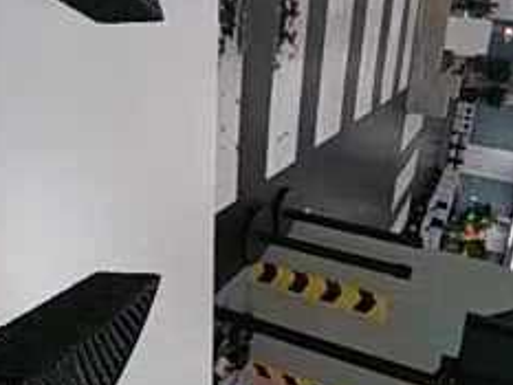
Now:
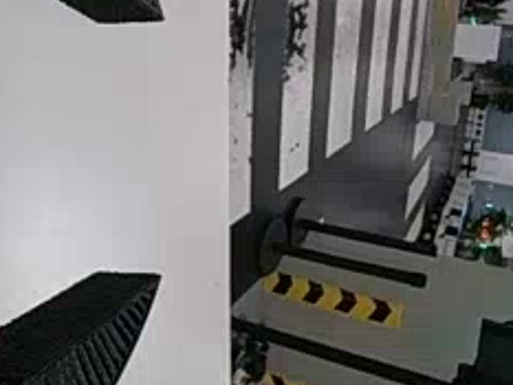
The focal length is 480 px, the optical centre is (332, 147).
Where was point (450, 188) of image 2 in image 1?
[436, 180]
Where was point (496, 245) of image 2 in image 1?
[480, 238]
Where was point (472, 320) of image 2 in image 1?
[456, 312]
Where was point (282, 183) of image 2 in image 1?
[270, 172]
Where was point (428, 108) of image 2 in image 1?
[417, 101]
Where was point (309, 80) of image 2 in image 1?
[299, 68]
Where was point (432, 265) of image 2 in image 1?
[417, 256]
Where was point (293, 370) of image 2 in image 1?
[277, 360]
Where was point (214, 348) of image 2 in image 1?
[197, 341]
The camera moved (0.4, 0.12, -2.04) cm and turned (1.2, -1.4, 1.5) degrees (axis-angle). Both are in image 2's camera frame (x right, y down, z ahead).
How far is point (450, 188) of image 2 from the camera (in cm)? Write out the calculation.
In image 1: (436, 180)
Lens distortion: small
Corrected for the turn = (436, 180) rotated by (-1.2, 1.4, -1.5) degrees = (449, 187)
Disparity in x = 449 - 450 = -1 px, too small to triangulate
Estimated depth ≈ 1275.8 cm
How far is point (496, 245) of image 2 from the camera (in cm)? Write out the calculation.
In image 1: (480, 238)
Lens distortion: small
Corrected for the turn = (480, 238) rotated by (-1.2, 1.4, -1.5) degrees = (496, 245)
Disparity in x = 496 - 496 = 0 px, too small to triangulate
Estimated depth ≈ 1087.6 cm
